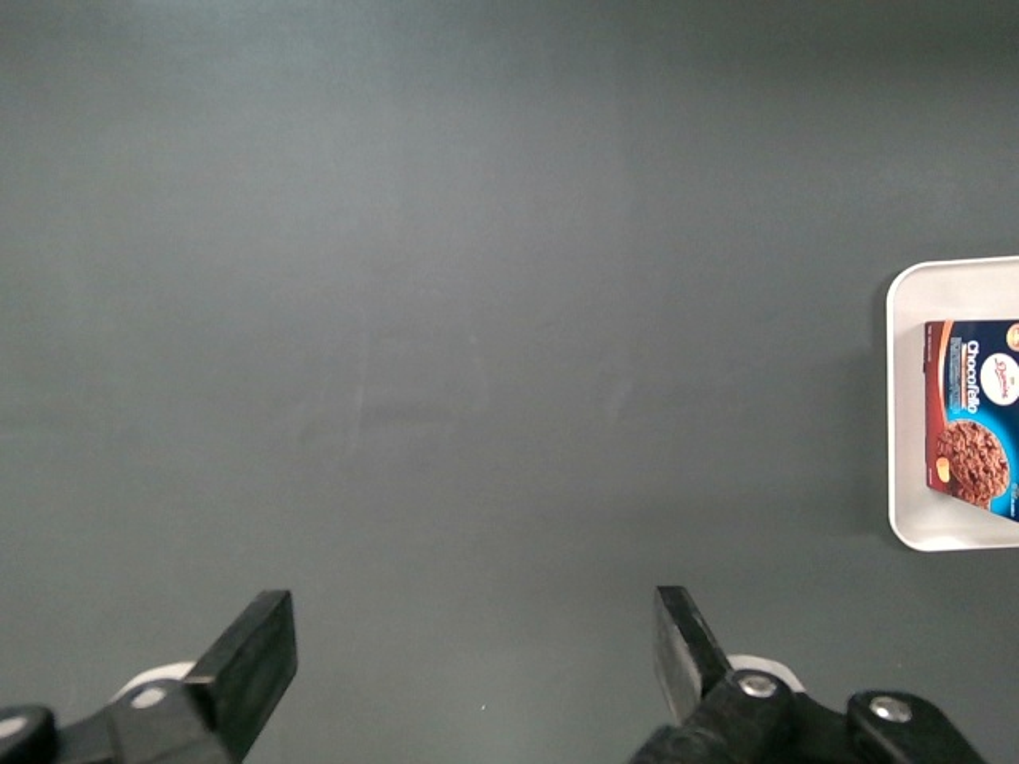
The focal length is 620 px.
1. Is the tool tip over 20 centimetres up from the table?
Yep.
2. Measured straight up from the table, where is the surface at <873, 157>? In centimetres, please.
0.0
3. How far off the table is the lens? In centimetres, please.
57.5
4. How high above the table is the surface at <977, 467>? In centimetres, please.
6.3
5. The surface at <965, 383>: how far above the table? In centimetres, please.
5.0
